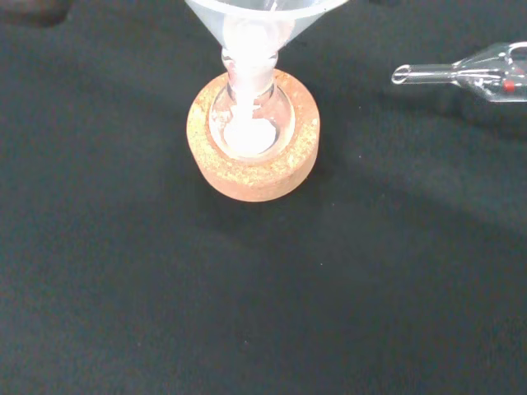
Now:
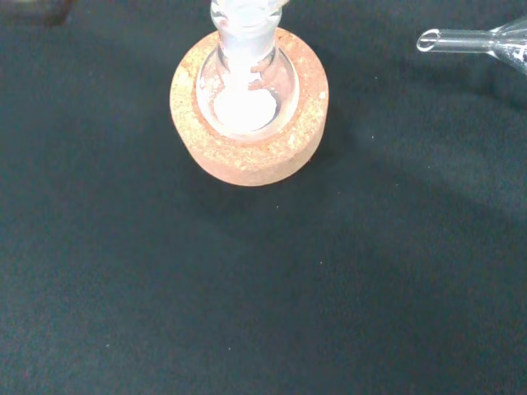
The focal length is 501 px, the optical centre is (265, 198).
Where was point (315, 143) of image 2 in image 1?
[311, 162]
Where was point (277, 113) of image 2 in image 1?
[277, 138]
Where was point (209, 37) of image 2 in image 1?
[217, 79]
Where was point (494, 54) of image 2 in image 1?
[457, 83]
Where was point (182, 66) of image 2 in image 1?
[196, 103]
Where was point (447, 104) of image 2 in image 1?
[421, 127]
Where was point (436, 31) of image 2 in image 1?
[407, 67]
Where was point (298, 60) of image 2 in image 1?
[293, 94]
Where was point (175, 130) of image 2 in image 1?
[192, 156]
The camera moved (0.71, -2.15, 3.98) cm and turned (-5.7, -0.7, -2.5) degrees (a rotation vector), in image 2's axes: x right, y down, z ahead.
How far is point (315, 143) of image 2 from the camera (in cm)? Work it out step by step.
Match in image 1: (311, 162)
Lens distortion: small
Corrected for the turn = (311, 162) rotated by (5.7, 0.7, 2.5) degrees = (320, 114)
Parallax in y = 114 − 143 = -29 px
Pixels from centre = 114 − 198 = -84 px
Depth = (focal length × move down − pixels from centre × move ahead) / parallax = (501 × (-2.15) − (-84) × 3.98) / (-29) = (-1077.15 − (-334.32)) / (-29) = -742.83 / (-29) = 25.6 cm
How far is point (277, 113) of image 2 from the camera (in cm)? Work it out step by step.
Match in image 1: (277, 138)
Lens distortion: small
Corrected for the turn = (277, 138) rotated by (5.7, 0.7, 2.5) degrees = (287, 87)
Parallax in y = 87 − 113 = -26 px
Pixels from centre = 87 − 198 = -111 px
Depth = (focal length × move down − pixels from centre × move ahead) / parallax = (501 × (-2.15) − (-111) × 3.98) / (-26) = (-1077.15 − (-441.78)) / (-26) = -635.37 / (-26) = 24.4 cm
